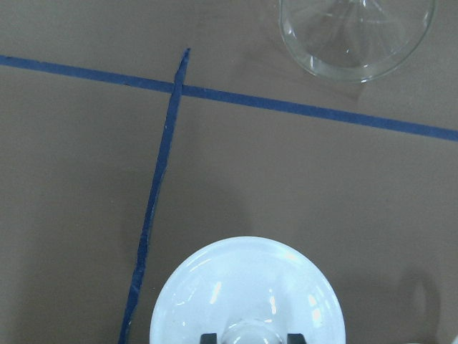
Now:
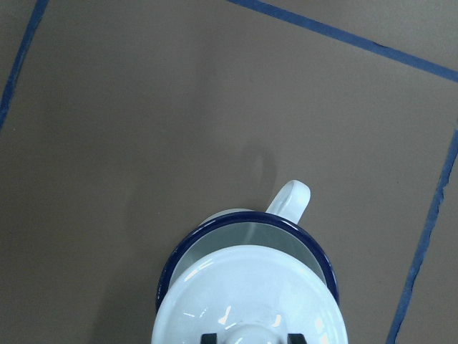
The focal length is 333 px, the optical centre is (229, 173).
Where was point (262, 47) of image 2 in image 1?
[393, 164]
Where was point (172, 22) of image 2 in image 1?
[296, 153]
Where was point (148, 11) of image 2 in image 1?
[271, 147]
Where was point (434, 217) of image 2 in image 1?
out of view
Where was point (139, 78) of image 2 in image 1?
[273, 216]
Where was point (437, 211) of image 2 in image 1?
out of view
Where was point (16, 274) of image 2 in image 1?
out of view
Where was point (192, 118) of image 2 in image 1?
[336, 249]
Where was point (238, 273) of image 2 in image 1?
out of view
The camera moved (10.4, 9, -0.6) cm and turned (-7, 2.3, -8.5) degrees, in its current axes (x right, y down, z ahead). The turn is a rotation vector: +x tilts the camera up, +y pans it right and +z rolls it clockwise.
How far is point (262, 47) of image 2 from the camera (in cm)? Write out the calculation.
Same point in image 1: (393, 164)
Lens distortion: small
Without the rotation = (393, 164) rotated by (7, -2.3, 8.5) degrees = (380, 147)
Parallax in x = 380 - 262 = 118 px
Pixels from centre = 380 - 229 = 151 px
Depth = (focal length × move right - pixels from centre × move ahead) / parallax = (333 × 10.4 - 151 × (-0.6)) / 118 = (3463.2 - (-90.6)) / 118 = 3553.8 / 118 = 30.1 cm
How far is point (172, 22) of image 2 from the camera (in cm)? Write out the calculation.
Same point in image 1: (296, 153)
Lens distortion: small
Without the rotation = (296, 153) rotated by (7, -2.3, 8.5) degrees = (288, 121)
Parallax in x = 288 - 172 = 116 px
Pixels from centre = 288 - 229 = 59 px
Depth = (focal length × move right - pixels from centre × move ahead) / parallax = (333 × 10.4 - 59 × (-0.6)) / 116 = (3463.2 - (-35.4)) / 116 = 3498.6 / 116 = 30.2 cm
